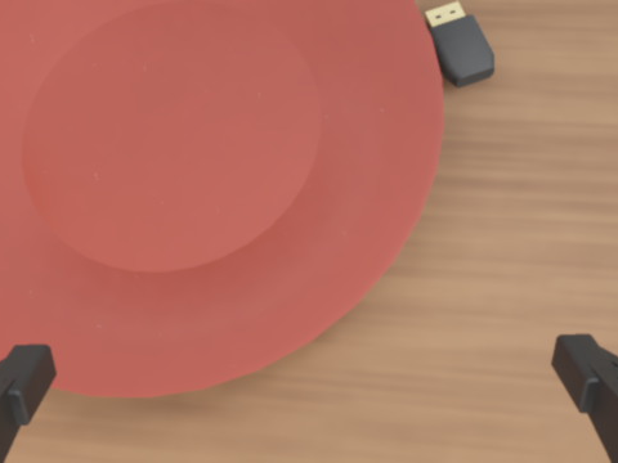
The straight-line distance between the plug at column 460, row 45 and the plate at column 164, row 178 is 12.5 cm.
The distance from the camera to pixel column 252, row 212 is 22.3 cm.
In camera coordinates, the plate at column 164, row 178 has a depth of 23.2 cm.
The estimated depth of pixel column 480, row 71 from the camera is 23.0 cm.
The range from the camera to the plug at column 460, row 45 is 23.3 cm.
